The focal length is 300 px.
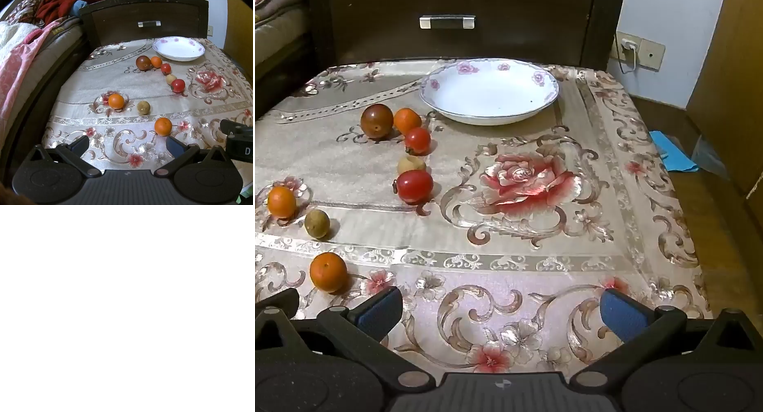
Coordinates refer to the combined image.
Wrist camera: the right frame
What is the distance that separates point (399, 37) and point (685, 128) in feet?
2.996

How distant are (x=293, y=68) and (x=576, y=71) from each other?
510mm

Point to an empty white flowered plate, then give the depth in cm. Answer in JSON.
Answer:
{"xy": [490, 92], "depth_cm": 40.7}

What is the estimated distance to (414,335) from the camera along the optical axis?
18.7cm

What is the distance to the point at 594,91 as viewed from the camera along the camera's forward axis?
44.2 centimetres

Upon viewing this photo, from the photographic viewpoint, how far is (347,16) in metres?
0.402

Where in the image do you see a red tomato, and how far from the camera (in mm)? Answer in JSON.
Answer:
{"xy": [415, 186], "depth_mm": 259}

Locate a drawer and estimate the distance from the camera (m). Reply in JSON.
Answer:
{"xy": [463, 10], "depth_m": 0.411}

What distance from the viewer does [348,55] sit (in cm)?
45.8

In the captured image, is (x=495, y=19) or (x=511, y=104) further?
(x=495, y=19)

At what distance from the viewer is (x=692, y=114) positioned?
2.770 ft

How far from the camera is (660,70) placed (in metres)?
0.812

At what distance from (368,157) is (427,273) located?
17.0 cm

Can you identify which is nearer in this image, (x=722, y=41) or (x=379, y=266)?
(x=379, y=266)

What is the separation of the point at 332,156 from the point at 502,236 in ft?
0.748

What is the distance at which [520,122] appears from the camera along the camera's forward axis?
1.209 ft

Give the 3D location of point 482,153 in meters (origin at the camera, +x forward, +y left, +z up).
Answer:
(0.324, 0.029, 0.057)

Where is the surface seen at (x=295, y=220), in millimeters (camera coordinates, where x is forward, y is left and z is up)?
(244, 209, -12)

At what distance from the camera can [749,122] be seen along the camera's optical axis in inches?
22.28

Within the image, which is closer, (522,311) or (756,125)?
(522,311)
